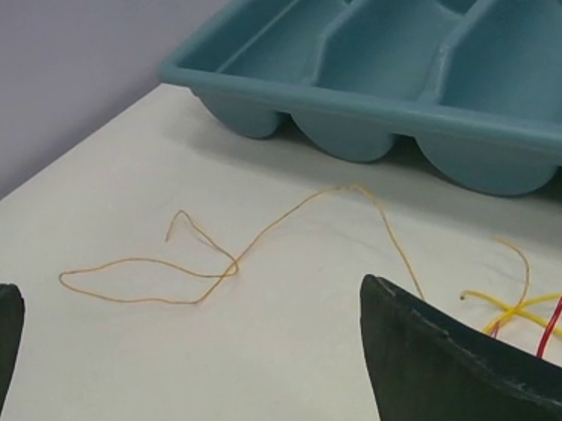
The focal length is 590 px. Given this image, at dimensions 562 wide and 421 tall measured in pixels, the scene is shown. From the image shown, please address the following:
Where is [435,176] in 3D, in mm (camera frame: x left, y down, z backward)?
(-123, -28, -494)

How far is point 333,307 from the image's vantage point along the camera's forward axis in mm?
427

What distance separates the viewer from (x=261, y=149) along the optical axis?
587mm

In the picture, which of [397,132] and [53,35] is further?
[53,35]

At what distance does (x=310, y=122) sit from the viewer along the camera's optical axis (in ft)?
1.657

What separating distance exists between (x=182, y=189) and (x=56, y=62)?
0.251 metres

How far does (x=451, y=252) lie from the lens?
1.425 feet

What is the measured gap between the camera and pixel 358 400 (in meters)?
0.371

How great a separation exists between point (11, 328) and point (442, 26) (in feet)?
1.923

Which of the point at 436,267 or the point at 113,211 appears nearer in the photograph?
the point at 436,267

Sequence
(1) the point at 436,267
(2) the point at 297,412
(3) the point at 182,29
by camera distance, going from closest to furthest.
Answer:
(2) the point at 297,412
(1) the point at 436,267
(3) the point at 182,29

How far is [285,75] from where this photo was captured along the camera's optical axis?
0.648 m

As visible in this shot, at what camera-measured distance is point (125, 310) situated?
481 mm

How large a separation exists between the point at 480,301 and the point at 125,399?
25.3cm

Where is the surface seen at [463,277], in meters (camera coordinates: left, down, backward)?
(-0.122, 0.046, -0.416)

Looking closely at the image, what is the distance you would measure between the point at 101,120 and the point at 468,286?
51.5 centimetres

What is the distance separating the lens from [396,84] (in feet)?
1.874
